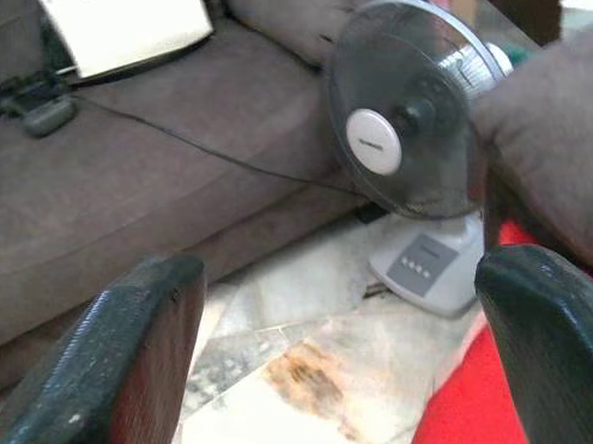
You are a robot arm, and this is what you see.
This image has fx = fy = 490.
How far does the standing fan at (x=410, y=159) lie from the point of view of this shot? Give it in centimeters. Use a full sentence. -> From where the picture was taken, the standing fan at (x=410, y=159) is about 66.7 centimeters away.
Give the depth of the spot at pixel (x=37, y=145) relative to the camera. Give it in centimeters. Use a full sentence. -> From where the picture was taken, the spot at pixel (x=37, y=145) is about 83.8 centimeters away.
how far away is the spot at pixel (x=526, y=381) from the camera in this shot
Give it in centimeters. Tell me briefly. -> The spot at pixel (x=526, y=381) sits 8.1 centimeters from the camera.
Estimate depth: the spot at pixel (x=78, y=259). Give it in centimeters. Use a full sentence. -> Seen from the camera, the spot at pixel (x=78, y=259) lies at a depth of 80.1 centimeters.
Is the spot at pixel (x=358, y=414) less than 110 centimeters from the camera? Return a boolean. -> True
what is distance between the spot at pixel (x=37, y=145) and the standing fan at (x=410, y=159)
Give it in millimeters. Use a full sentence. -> The spot at pixel (x=37, y=145) and the standing fan at (x=410, y=159) are 620 millimeters apart.
